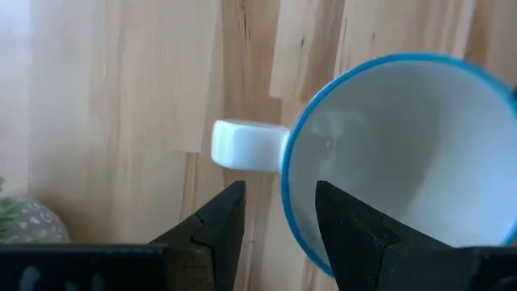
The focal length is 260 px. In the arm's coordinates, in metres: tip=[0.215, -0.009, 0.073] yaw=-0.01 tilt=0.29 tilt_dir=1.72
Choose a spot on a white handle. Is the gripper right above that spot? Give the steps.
White handle: pixel (248, 142)
Spot straight below the gripper: (284, 193)
Gap right in the image: about -0.013 m
Gap up in the image: about 0.022 m
Image right, in the arm's axes = (cos(yaw), sin(yaw)) = (cos(-0.01), sin(-0.01)) = (1.000, -0.010)
Image up, in the arm's axes = (-sin(yaw), cos(yaw)) = (0.010, 1.000)
Move = gap right * image right + gap up * image up = -0.013 * (1.000, -0.010) + 0.022 * (0.010, 1.000) = (-0.013, 0.022) m
New position = tip + move = (0.215, -0.009) + (-0.013, 0.022) = (0.202, 0.013) m
Length of the move = sqrt((-0.013)^2 + 0.022^2) = 0.026 m
Lined up (within 0.02 m)? 0.026 >= 0.02, so no
